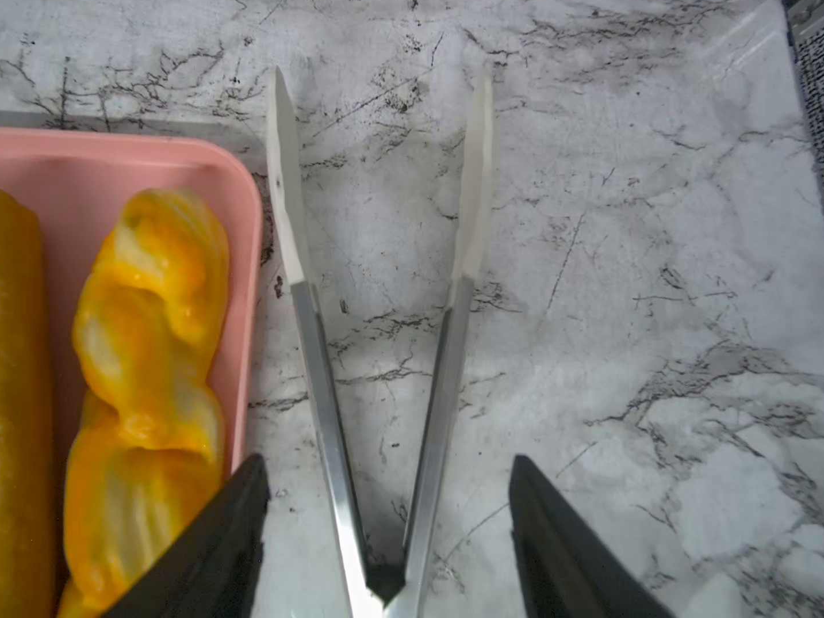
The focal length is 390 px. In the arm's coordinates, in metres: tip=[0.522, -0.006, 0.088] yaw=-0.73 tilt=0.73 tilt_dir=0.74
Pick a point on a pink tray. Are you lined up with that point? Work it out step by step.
Pink tray: pixel (72, 175)
Spot straight below the gripper: (373, 433)
Offset right in the image ~ -0.134 m
Offset up in the image ~ 0.103 m
Image right, in the arm's axes = (cos(yaw), sin(yaw)) = (cos(-0.73), sin(-0.73)) = (0.745, -0.667)
Image up, in the arm's axes = (-sin(yaw), cos(yaw)) = (0.667, 0.745)
Move = offset right * image right + offset up * image up = -0.134 * (0.745, -0.667) + 0.103 * (0.667, 0.745) = (-0.031, 0.166) m
Target = tip + move = (0.522, -0.006) + (-0.031, 0.166) = (0.491, 0.160) m
Distance to move = sqrt((-0.031)**2 + 0.166**2) = 0.169 m
Lined up (within 0.02 m)? 0.169 >= 0.02, so no
